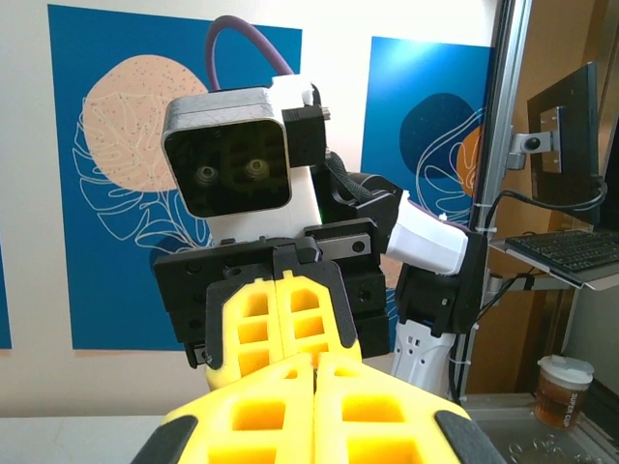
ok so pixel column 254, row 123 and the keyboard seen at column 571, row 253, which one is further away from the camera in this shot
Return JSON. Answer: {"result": "keyboard seen at column 571, row 253"}
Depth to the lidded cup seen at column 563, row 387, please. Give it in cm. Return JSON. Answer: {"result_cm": 76.4}
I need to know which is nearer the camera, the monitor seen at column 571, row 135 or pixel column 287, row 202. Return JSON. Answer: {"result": "pixel column 287, row 202"}
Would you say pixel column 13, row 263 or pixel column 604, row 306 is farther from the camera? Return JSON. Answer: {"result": "pixel column 604, row 306"}
